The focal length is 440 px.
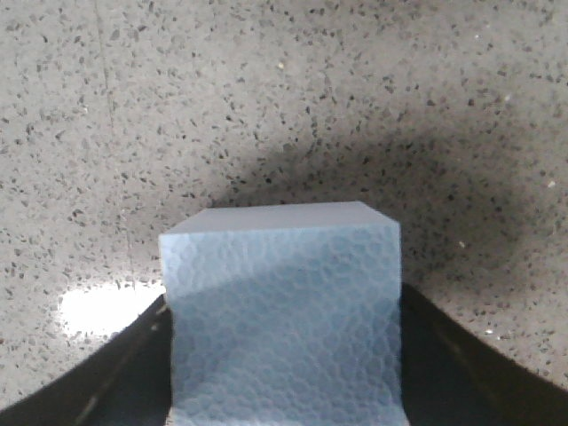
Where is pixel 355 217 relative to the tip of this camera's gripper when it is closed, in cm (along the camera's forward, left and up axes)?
(0.3, -1.7, 2.8)

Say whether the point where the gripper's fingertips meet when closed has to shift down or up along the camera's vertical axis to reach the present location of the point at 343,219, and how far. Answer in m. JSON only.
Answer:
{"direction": "up", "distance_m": 0.027}

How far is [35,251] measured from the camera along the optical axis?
172mm

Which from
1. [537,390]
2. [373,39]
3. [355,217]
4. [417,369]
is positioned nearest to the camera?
[537,390]

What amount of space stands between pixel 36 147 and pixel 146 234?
5.3 cm

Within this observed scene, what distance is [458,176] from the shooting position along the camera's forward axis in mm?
169

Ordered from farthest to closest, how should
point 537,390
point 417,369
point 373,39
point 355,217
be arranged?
point 373,39 > point 355,217 > point 417,369 > point 537,390

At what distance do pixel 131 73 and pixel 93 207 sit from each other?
53 mm

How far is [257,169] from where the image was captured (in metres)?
0.169

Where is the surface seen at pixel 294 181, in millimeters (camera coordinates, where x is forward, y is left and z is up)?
(169, -5, 8)

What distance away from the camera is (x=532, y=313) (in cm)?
17.3

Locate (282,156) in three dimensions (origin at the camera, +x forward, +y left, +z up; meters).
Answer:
(0.168, -0.001, 0.018)

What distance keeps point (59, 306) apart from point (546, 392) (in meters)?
0.167

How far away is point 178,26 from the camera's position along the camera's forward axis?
0.538 feet

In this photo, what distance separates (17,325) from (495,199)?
0.193 m

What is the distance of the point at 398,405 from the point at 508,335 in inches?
3.54

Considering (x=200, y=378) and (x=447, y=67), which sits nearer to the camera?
(x=200, y=378)

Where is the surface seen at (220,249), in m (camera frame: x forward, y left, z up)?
(0.105, 0.015, -0.011)

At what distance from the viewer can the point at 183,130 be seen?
0.549ft

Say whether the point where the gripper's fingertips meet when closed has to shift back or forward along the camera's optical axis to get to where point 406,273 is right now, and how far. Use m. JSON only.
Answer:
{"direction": "forward", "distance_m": 0.056}

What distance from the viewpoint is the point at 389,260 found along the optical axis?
106 mm

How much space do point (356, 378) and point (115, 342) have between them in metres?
0.056

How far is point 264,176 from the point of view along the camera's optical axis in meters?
0.169

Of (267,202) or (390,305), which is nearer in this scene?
(390,305)

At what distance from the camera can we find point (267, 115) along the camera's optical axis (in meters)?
0.167

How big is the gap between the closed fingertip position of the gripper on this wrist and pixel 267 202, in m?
0.063

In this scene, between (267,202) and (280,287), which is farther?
(267,202)
